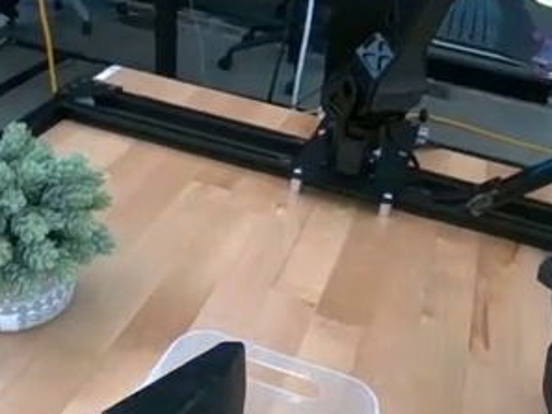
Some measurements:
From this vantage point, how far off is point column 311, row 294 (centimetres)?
56.7 cm
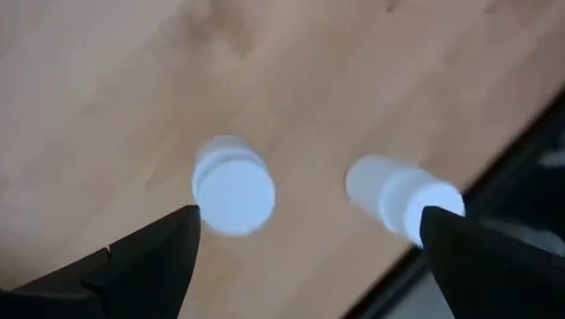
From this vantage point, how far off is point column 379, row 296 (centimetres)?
26.8 cm
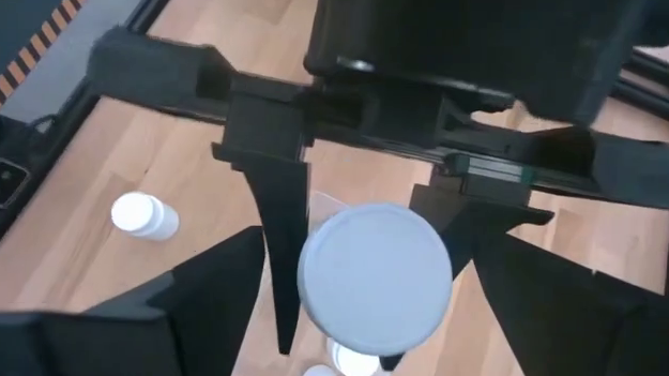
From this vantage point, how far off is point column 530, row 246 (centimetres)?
8.2 cm
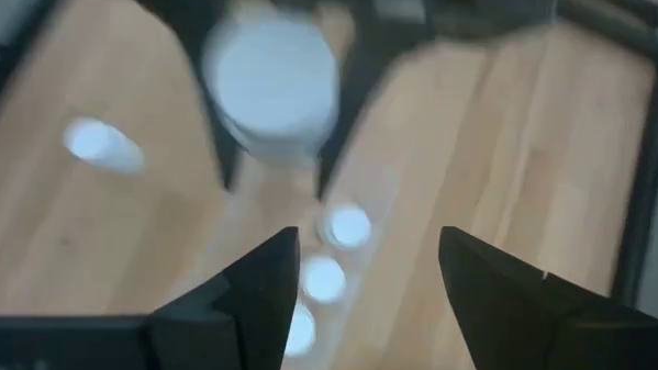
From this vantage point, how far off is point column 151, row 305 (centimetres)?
35.6 cm
